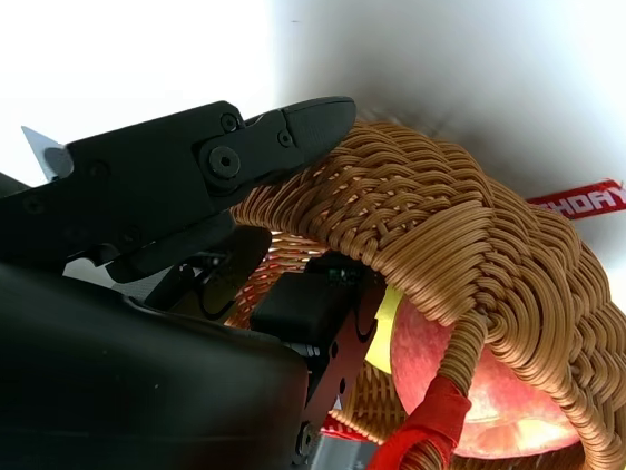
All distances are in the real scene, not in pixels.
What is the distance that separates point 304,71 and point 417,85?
5.1 cm

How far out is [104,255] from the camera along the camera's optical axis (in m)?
0.084

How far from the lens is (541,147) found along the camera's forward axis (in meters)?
0.190

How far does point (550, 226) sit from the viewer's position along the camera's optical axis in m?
0.161

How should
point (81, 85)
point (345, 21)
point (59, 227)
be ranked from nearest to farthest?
point (59, 227) < point (345, 21) < point (81, 85)

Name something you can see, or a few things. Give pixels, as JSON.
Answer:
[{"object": "apple", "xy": [431, 343]}]

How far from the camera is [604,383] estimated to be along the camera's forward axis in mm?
154

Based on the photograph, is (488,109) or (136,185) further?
(488,109)

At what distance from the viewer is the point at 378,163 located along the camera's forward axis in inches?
5.82

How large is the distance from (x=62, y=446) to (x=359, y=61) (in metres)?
0.170

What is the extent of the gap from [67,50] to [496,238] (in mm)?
246

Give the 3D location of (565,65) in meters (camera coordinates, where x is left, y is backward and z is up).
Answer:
(-0.090, -0.156, 0.061)

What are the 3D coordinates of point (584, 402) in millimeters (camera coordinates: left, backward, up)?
(-93, -150, -58)

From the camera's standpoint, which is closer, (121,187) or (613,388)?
(121,187)

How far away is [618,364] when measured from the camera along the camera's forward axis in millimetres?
161

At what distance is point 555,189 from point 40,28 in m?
0.280

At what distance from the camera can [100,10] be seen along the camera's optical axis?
21.0 cm

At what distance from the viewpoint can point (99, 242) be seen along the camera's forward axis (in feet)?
0.266
